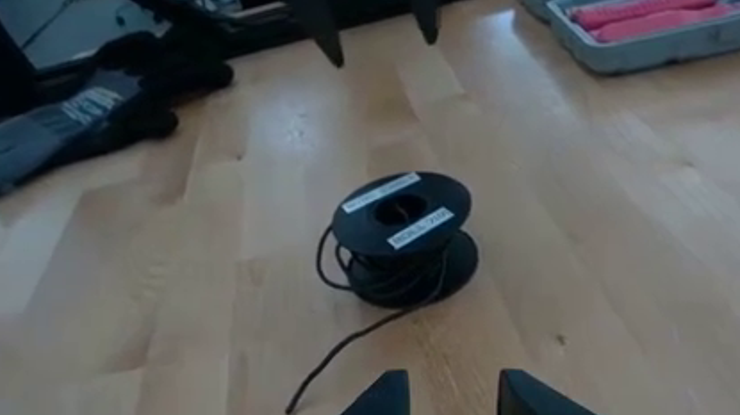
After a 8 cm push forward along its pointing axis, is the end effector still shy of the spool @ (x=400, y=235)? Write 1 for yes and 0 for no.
1

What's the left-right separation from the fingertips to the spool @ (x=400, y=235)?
1.1 cm left

